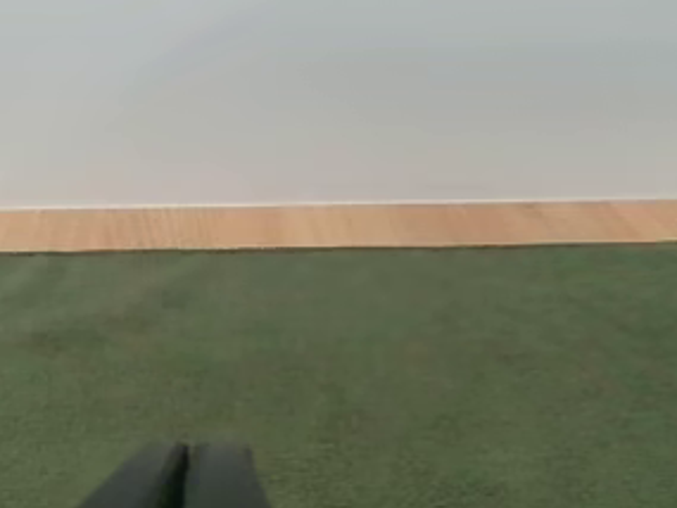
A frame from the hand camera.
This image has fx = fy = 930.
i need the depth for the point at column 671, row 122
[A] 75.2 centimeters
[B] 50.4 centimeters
B
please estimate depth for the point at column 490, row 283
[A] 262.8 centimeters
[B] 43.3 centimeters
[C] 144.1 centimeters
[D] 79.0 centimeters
B
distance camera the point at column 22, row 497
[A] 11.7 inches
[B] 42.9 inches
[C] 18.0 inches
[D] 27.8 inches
A
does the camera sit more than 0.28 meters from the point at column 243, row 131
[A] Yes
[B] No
A
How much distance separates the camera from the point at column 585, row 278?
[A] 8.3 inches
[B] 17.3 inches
B
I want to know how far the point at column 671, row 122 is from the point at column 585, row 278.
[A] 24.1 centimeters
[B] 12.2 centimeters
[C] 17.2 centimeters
B
